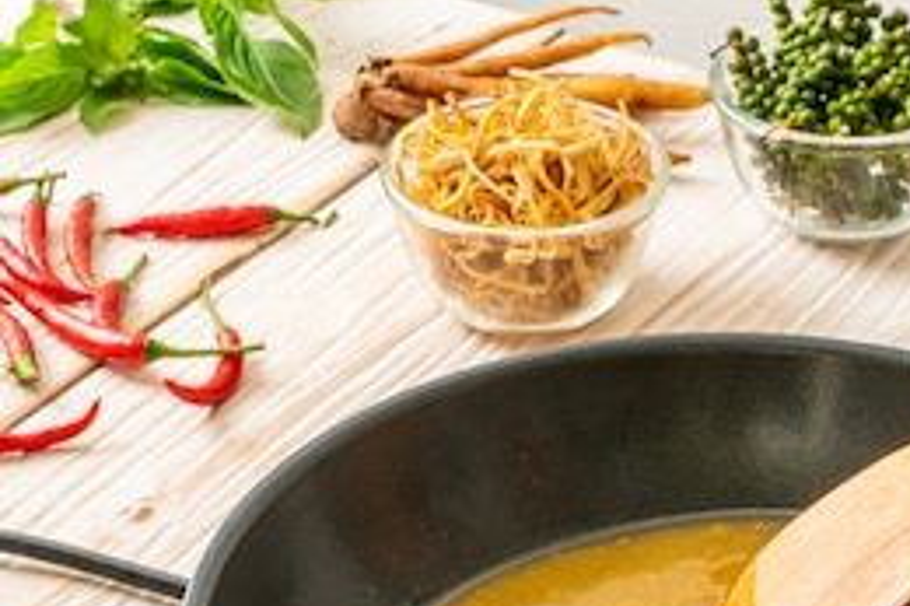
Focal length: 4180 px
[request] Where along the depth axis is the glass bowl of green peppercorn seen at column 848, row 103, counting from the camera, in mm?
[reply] 1344
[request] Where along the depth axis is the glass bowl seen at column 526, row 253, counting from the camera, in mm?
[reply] 1302
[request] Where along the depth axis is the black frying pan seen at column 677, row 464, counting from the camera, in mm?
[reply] 1145
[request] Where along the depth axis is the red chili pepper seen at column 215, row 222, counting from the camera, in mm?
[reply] 1382
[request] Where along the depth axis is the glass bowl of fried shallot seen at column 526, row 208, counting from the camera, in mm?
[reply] 1311
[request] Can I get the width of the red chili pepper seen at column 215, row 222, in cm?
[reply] 0.9
